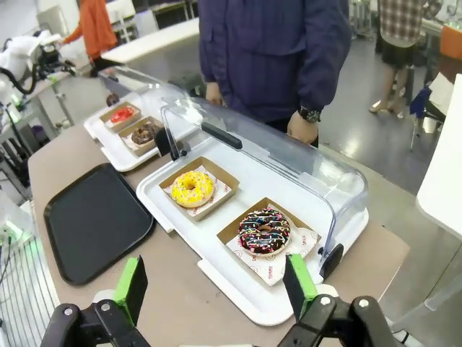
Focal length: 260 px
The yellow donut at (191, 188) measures 0.09 m across.
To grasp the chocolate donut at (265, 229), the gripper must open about 0.09 m.
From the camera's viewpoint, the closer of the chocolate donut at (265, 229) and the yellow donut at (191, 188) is the chocolate donut.
